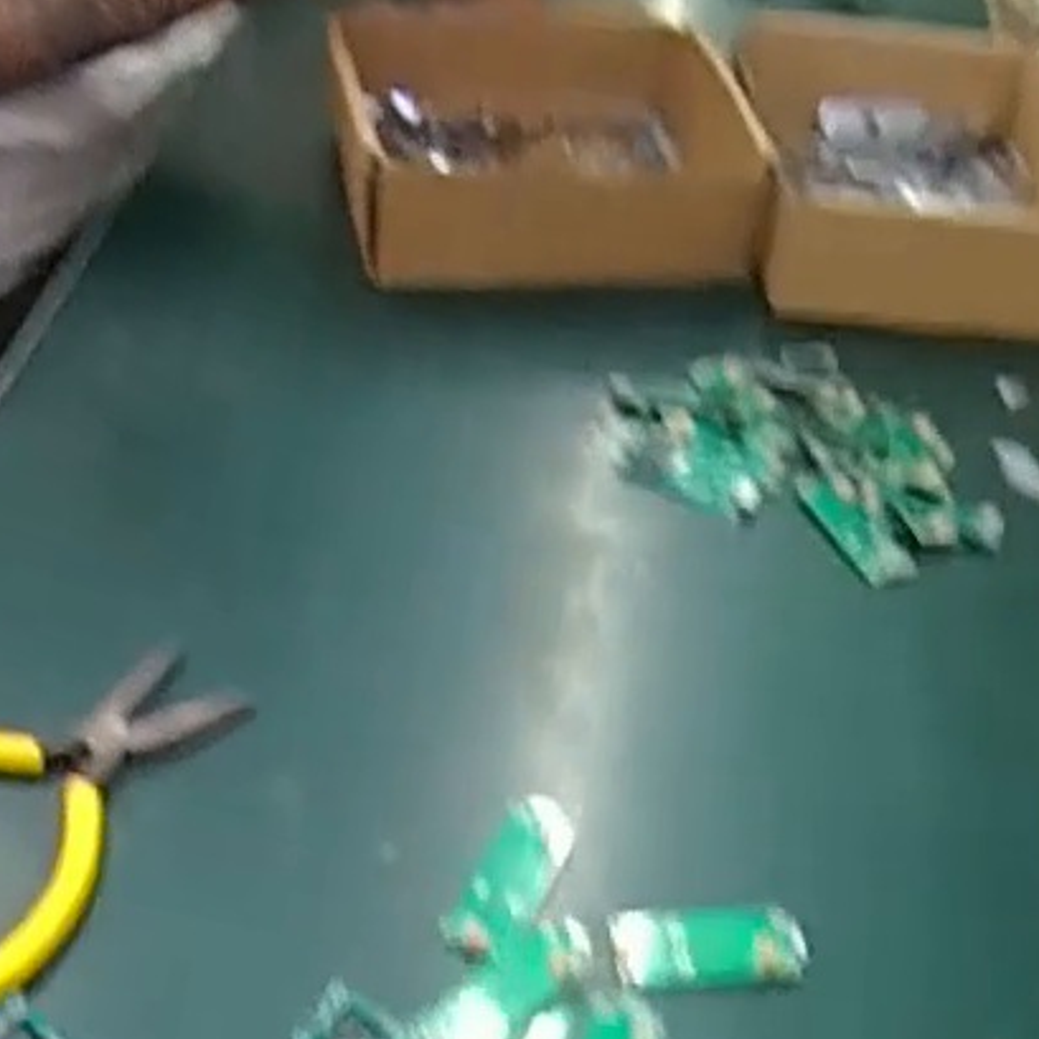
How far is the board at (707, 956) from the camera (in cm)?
42.6
